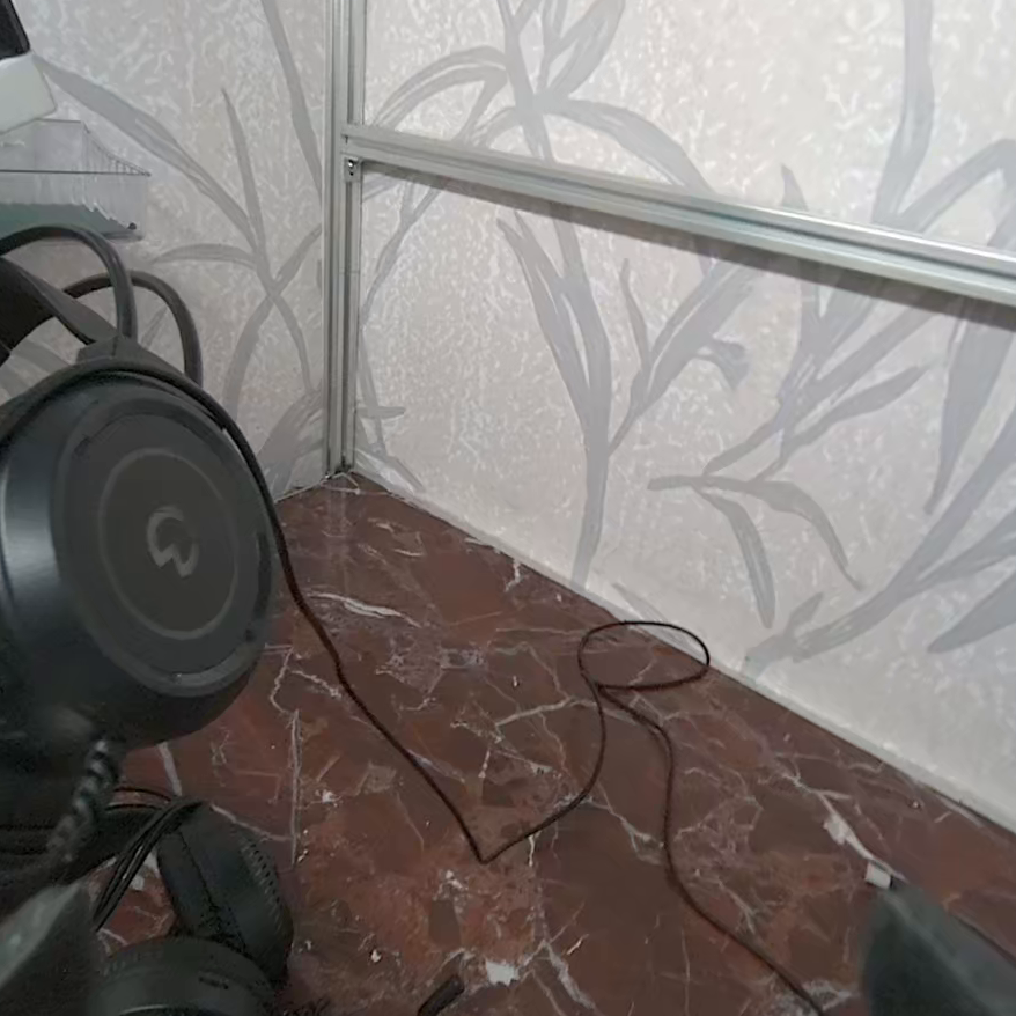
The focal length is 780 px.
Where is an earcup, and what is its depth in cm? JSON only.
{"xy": [222, 883], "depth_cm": 42.0}
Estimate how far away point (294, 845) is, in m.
0.553
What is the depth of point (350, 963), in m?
0.485
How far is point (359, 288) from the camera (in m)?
1.005
